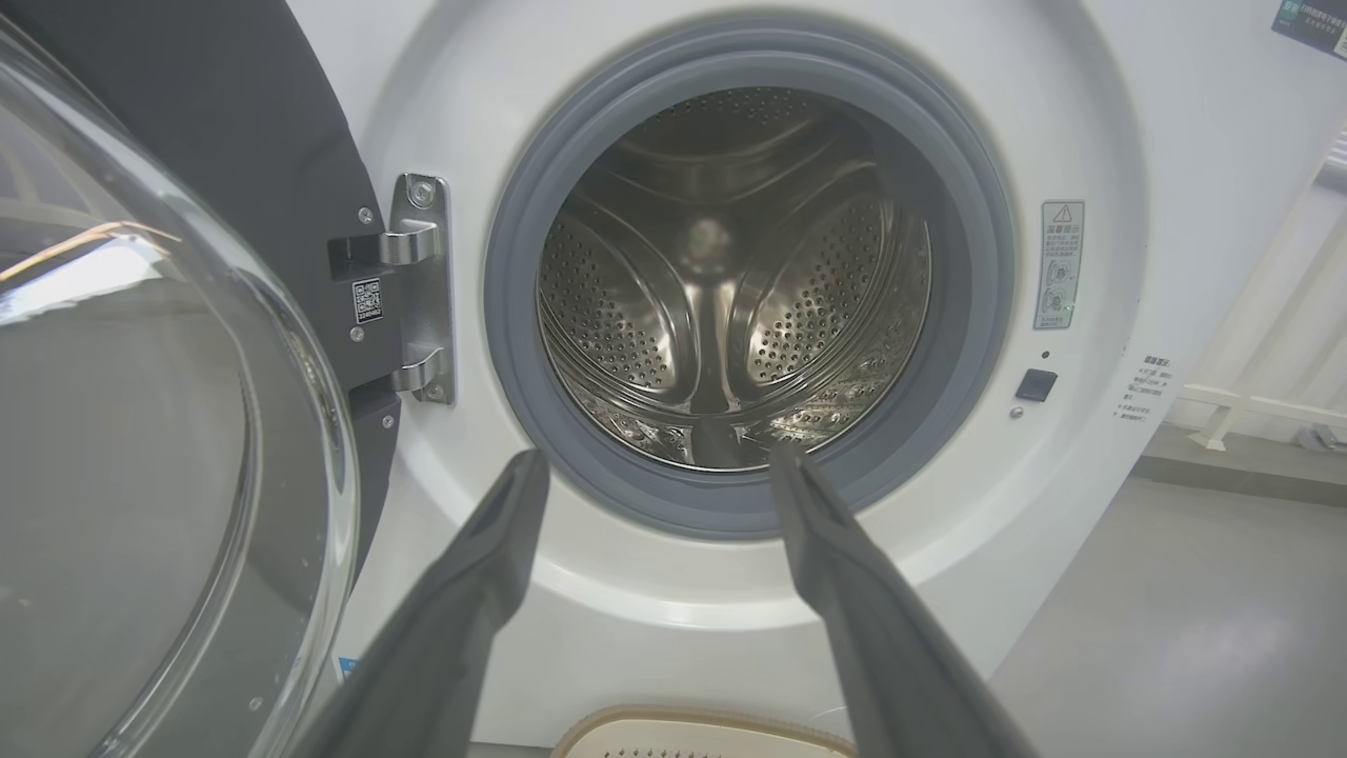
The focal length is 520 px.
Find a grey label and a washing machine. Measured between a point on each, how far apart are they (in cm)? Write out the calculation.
Grey label: pixel (1064, 212), depth ≈ 29.8 cm
Washing machine: pixel (867, 230), depth ≈ 63.1 cm
Gap in the image plane ≈ 10.2 cm
Depth gap = 63.1 - 29.8 = 33.3 cm
Distance = √(gap in the image plane² + depth gap²) = √(10.2² + 33.3²) = 34.8 cm
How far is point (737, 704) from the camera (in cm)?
46.7
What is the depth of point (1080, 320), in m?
0.33
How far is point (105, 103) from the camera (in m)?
0.14
